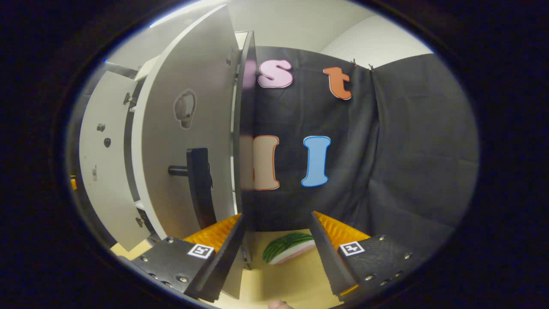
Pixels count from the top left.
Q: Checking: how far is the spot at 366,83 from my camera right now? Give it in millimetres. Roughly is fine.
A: Somewhere near 658 mm.
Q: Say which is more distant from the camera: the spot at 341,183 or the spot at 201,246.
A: My answer is the spot at 341,183.
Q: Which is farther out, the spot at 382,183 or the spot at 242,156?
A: The farther one is the spot at 382,183.
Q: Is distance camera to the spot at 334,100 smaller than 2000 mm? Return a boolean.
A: true
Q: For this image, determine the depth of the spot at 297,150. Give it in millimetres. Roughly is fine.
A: Depth: 720 mm.
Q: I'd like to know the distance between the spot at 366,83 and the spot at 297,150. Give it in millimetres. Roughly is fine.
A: They're about 760 mm apart.
